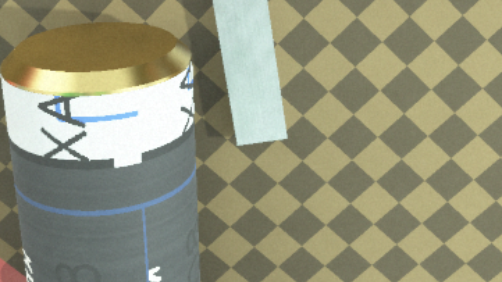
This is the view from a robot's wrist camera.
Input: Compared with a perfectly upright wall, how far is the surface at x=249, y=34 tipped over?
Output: 90 degrees
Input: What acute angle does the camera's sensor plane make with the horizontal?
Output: 25 degrees
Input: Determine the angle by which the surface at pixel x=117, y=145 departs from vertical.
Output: 73 degrees
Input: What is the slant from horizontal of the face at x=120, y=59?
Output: 90 degrees
